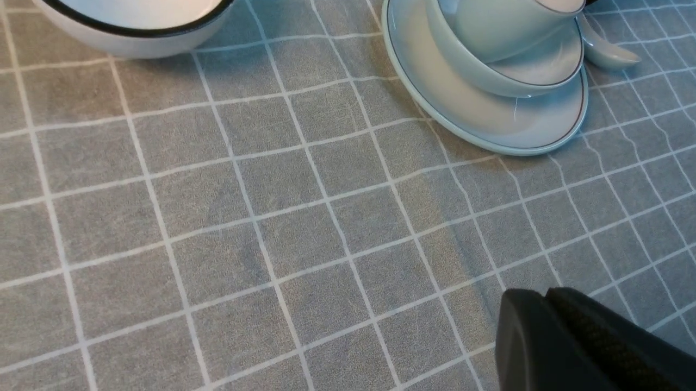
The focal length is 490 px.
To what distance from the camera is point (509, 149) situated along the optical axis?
1.140 feet

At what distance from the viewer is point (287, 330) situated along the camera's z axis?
0.872 feet

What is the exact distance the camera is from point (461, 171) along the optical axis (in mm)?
347

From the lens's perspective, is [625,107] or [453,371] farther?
[625,107]

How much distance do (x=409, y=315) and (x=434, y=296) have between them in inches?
0.86

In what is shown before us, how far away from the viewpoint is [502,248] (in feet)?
1.10

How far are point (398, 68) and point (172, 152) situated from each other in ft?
0.53

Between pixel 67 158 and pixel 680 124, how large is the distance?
19.97 inches

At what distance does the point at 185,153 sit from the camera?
0.927 feet

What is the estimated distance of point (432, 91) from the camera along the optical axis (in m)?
0.35

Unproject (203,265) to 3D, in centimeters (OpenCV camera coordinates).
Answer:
(-7.8, 3.4, 26.3)

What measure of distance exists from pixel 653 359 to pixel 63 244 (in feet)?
0.82

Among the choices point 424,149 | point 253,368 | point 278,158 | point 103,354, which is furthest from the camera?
point 424,149

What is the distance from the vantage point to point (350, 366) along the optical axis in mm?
270

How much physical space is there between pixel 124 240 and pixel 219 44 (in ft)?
0.46

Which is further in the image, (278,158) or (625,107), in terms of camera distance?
(625,107)

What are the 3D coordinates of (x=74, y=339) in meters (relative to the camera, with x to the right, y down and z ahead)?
(-0.128, 0.064, 0.230)

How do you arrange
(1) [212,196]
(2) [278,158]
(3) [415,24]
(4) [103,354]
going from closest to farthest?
(4) [103,354] < (1) [212,196] < (2) [278,158] < (3) [415,24]

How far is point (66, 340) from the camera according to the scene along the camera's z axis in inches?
8.99

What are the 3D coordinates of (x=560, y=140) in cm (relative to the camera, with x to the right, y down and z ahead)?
(15.8, -4.6, 37.0)

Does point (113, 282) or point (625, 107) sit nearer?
point (113, 282)

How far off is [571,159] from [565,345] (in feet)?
1.11

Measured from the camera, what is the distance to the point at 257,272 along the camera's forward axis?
0.891 feet
